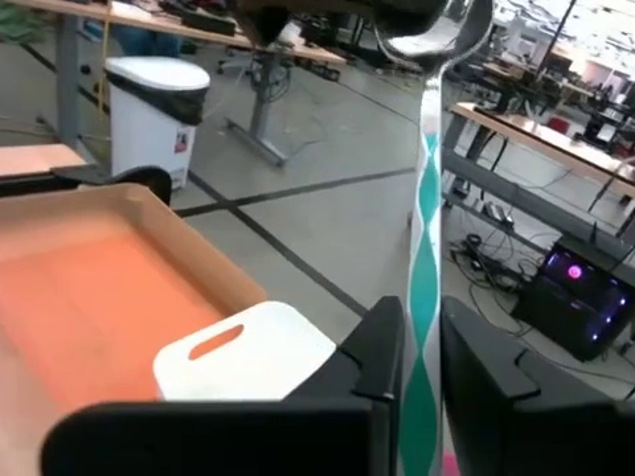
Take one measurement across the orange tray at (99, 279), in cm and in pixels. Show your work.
Real size ≈ 20.6 cm
Opposite edges: (12, 340), (161, 203)
Apparent size = √((161 − 12)² + (340 − 203)²) = 202 px
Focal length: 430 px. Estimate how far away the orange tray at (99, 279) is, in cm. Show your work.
Depth = focal length × real size ÷ apparent size = 430 × 20.6 ÷ 202 = 43.9 cm
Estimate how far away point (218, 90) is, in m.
3.79
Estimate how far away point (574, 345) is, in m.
2.31
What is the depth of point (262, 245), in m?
2.12
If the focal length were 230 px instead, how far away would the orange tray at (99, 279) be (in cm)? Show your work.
Depth = focal length × real size ÷ apparent size = 230 × 20.6 ÷ 202 = 23.5 cm
